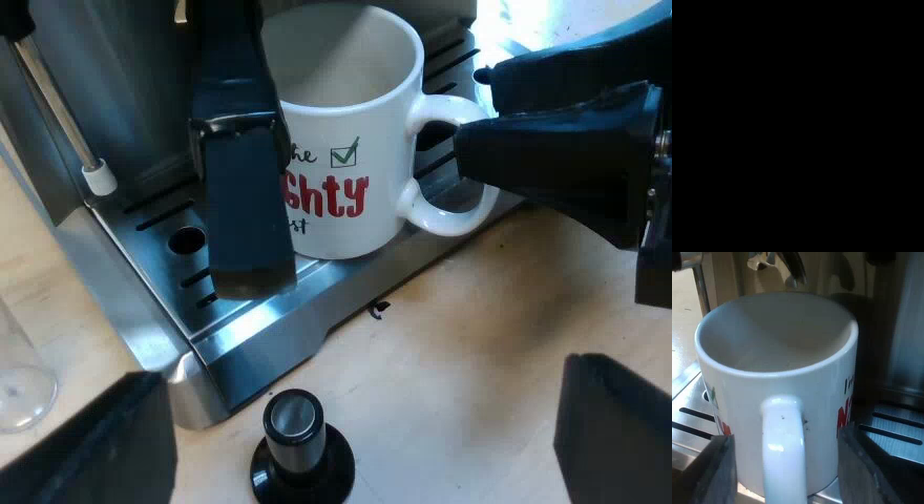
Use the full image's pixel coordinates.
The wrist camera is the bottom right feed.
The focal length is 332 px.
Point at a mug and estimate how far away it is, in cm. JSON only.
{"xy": [816, 395], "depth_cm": 15.0}
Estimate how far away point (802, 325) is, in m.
0.201
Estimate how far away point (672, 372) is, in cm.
39.5
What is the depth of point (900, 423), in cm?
23.8
